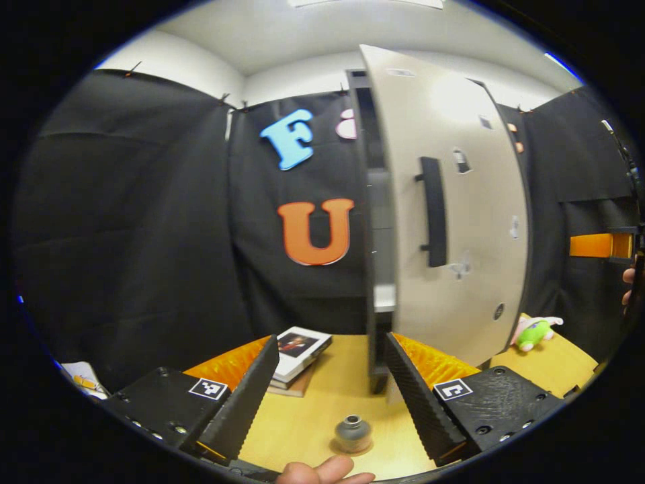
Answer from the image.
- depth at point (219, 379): 3.2 inches.
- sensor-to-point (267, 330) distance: 36.3 inches.
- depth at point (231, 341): 32.0 inches.
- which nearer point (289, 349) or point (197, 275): Point (289, 349).
